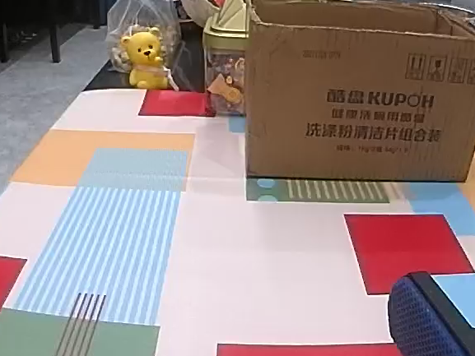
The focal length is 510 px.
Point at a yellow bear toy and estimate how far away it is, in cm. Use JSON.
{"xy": [142, 45], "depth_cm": 68.8}
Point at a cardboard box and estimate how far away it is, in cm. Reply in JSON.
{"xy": [352, 90], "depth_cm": 42.8}
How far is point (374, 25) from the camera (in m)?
0.540
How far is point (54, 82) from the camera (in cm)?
202.4
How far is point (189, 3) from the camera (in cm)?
76.7
